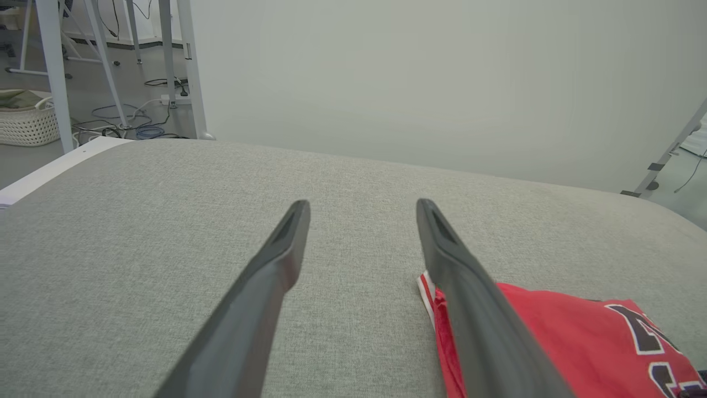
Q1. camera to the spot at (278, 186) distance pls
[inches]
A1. about 13.5 inches

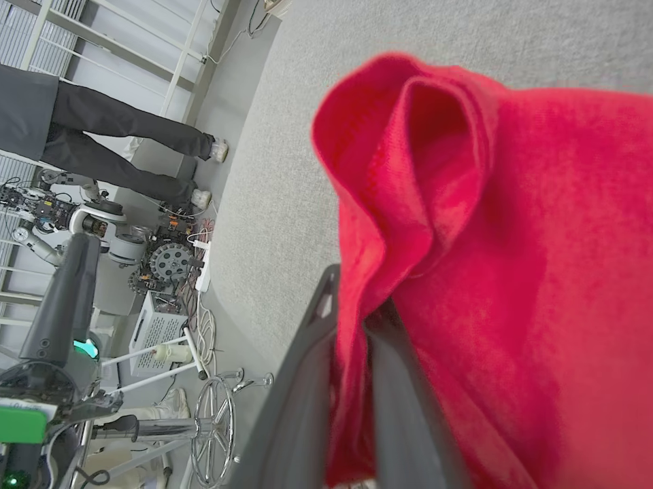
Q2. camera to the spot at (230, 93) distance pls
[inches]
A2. about 88.3 inches

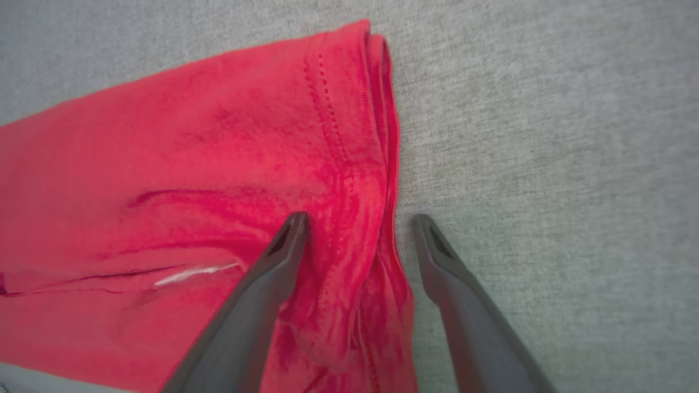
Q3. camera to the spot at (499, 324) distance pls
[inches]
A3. about 2.4 inches

